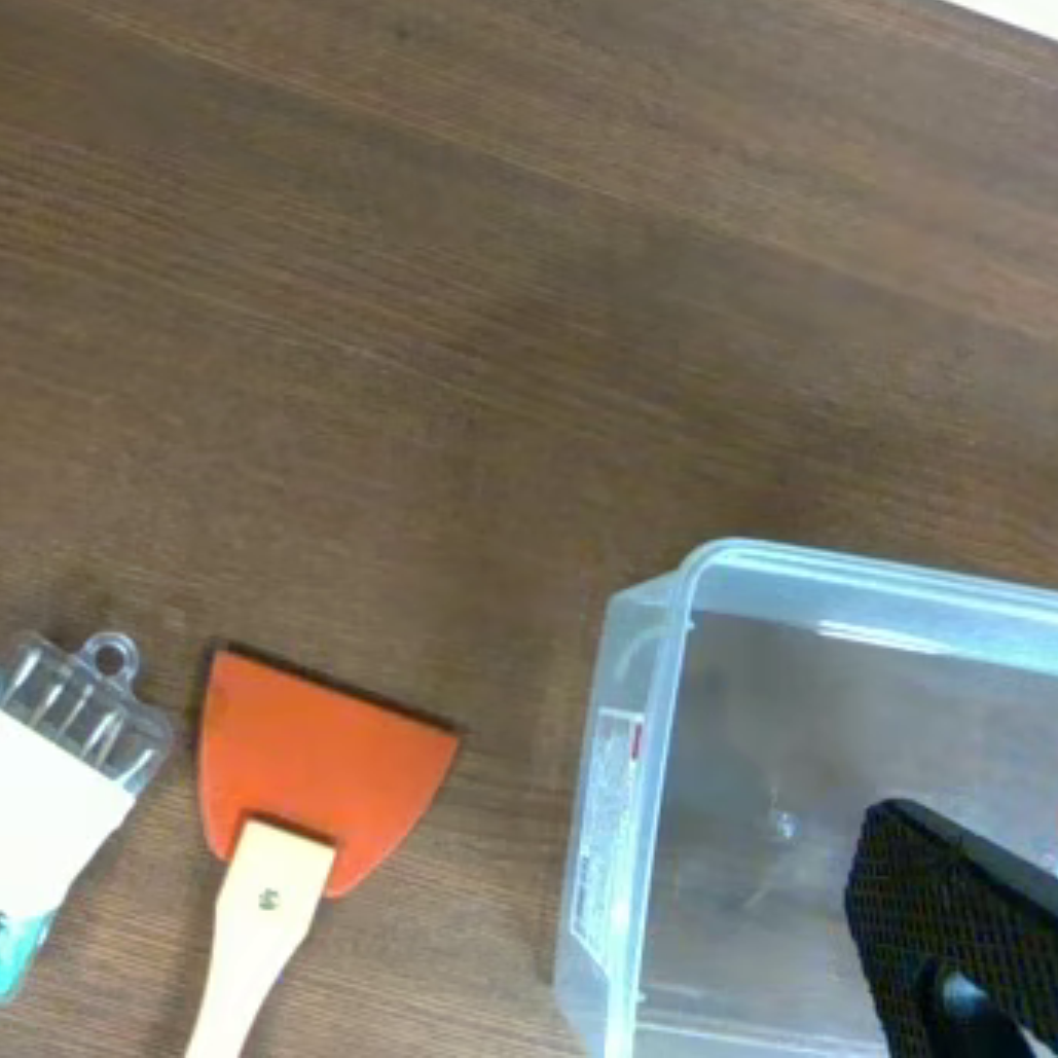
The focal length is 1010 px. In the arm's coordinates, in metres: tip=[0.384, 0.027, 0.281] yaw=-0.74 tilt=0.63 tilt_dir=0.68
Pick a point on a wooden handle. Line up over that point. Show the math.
Wooden handle: at (276, 877)
Going straight down, the gripper lands at: (296, 719)
Offset right in the picture: about -0.005 m
Offset up in the picture: about -0.055 m
Picture right, in the arm's axes = (cos(yaw), sin(yaw)) = (cos(-0.74), sin(-0.74)) = (0.738, -0.674)
Picture up, in the arm's axes = (-sin(yaw), cos(yaw)) = (0.674, 0.738)
Move = offset right * picture right + offset up * picture up = -0.005 * (0.738, -0.674) + (-0.055) * (0.674, 0.738) = (-0.041, -0.037) m
Goal = tip + move = (0.384, 0.027) + (-0.041, -0.037) = (0.343, -0.010) m
Length of the move = sqrt((-0.041)^2 + (-0.037)^2) = 0.055 m
Already lined up (within 0.02 m)? 0.055 >= 0.02, so no
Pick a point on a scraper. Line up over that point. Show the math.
Scraper: at (325, 766)
Going straight down, the gripper lands at: (296, 719)
Offset right in the picture: about 0.012 m
Offset up in the picture: about -0.018 m
Picture right, in the arm's axes = (cos(yaw), sin(yaw)) = (cos(-0.74), sin(-0.74)) = (0.738, -0.674)
Picture up, in the arm's axes = (-sin(yaw), cos(yaw)) = (0.674, 0.738)
Move = offset right * picture right + offset up * picture up = 0.012 * (0.738, -0.674) + (-0.018) * (0.674, 0.738) = (-0.003, -0.021) m
Goal = tip + move = (0.384, 0.027) + (-0.003, -0.021) = (0.381, 0.006) m
Length of the move = sqrt((-0.003)^2 + (-0.021)^2) = 0.021 m
Already lined up (within 0.02 m)? 0.021 >= 0.02, so no
